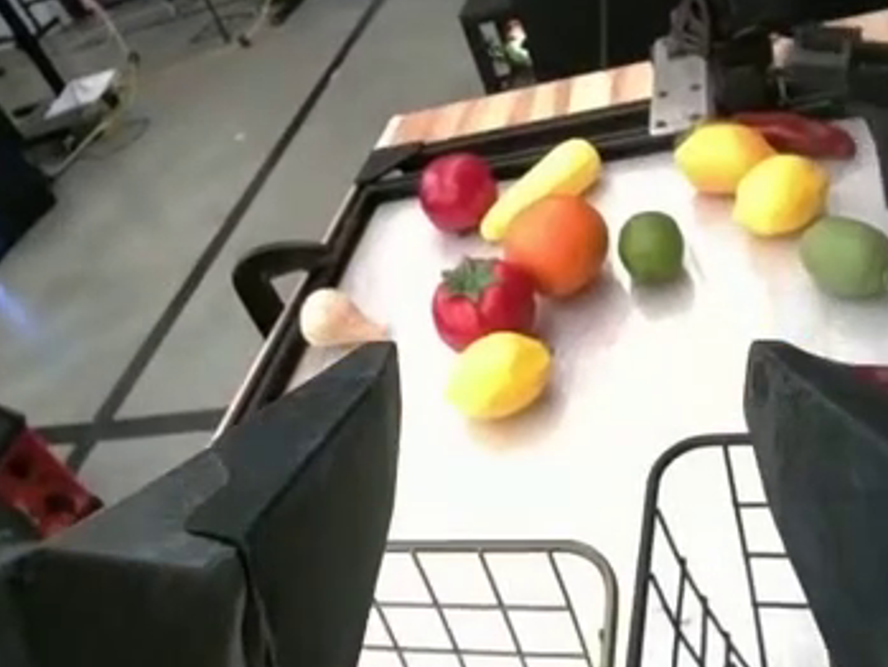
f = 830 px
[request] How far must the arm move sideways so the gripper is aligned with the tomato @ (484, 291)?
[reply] Left by 2.0 centimeters
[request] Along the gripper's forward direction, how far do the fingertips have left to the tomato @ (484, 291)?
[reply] 41.2 centimeters
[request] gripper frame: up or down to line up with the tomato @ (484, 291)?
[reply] Down
